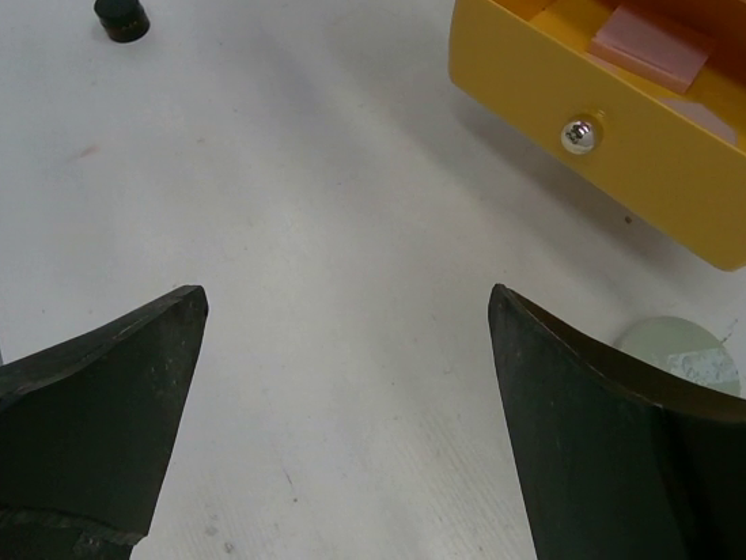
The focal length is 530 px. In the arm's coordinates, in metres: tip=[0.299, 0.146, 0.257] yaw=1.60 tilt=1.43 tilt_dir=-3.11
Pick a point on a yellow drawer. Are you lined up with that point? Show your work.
Yellow drawer: at (741, 196)
Going straight down, the gripper lands at: (362, 451)
Offset right in the picture: about 0.191 m
Offset up in the picture: about 0.092 m
Picture right, in the arm's axes = (cos(yaw), sin(yaw)) = (cos(1.60), sin(1.60)) = (-0.029, 1.000)
Picture up, in the arm's axes = (-sin(yaw), cos(yaw)) = (-1.000, -0.029)
Move = offset right * picture right + offset up * picture up = 0.191 * (-0.029, 1.000) + 0.092 * (-1.000, -0.029) = (-0.098, 0.188) m
Goal = tip + move = (0.299, 0.146) + (-0.098, 0.188) = (0.201, 0.334) m
Distance to move = sqrt((-0.098)^2 + 0.188^2) = 0.212 m
Lined up (within 0.02 m)? 0.212 >= 0.02, so no
